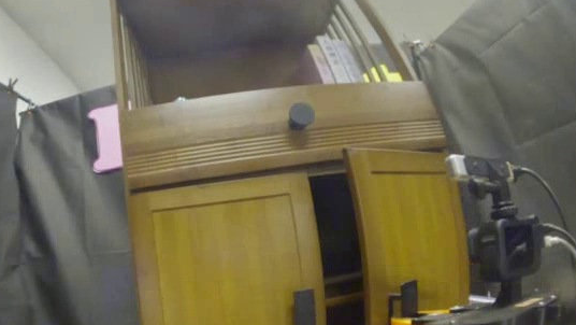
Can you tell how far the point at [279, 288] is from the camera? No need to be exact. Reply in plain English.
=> Estimated at 28 centimeters.
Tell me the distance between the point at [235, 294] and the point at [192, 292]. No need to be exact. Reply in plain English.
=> Looks like 4 centimeters.
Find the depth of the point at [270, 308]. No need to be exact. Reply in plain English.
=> About 27 centimeters from the camera.
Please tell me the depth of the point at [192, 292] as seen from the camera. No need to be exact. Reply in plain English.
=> About 26 centimeters.
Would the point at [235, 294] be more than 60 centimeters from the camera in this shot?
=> no
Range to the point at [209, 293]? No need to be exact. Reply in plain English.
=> 26 centimeters or so.
